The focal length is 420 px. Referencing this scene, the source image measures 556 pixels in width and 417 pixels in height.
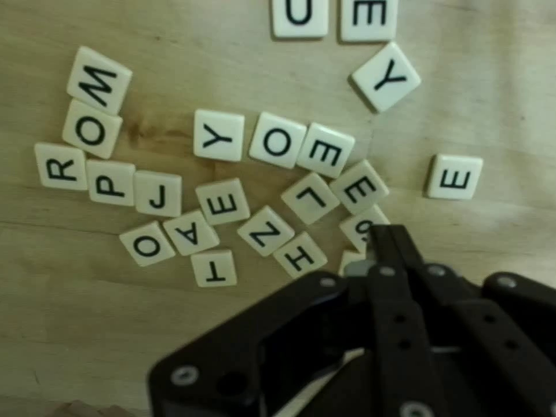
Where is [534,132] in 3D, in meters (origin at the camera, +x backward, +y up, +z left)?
(-0.160, 0.030, -0.100)

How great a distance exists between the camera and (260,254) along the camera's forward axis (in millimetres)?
195

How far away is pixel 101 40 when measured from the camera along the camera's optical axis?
155mm

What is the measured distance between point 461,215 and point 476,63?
0.208ft

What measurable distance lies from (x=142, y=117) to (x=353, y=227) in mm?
96

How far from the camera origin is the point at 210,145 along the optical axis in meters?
0.167

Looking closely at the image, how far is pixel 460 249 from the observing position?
0.617 feet

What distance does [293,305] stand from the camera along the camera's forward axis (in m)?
0.108

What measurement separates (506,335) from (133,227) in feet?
0.507

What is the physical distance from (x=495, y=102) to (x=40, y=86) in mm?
170

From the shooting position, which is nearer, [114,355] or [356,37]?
[356,37]

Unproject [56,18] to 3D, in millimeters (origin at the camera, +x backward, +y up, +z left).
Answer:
(-152, 65, 76)

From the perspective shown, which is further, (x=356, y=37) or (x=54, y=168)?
(x=54, y=168)

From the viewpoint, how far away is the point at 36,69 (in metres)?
0.161

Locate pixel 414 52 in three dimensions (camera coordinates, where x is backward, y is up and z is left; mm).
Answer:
(-149, 55, -49)

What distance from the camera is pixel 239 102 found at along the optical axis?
162mm

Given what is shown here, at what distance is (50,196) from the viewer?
187 mm

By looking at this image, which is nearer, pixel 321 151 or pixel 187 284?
pixel 321 151

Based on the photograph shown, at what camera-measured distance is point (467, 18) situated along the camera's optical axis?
14.2 cm

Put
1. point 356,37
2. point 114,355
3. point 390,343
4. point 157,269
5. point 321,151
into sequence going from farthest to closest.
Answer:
point 114,355
point 157,269
point 321,151
point 356,37
point 390,343

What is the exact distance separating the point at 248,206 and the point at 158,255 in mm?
48

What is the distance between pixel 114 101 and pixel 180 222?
0.179 feet

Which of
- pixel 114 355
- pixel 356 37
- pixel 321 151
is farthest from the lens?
pixel 114 355
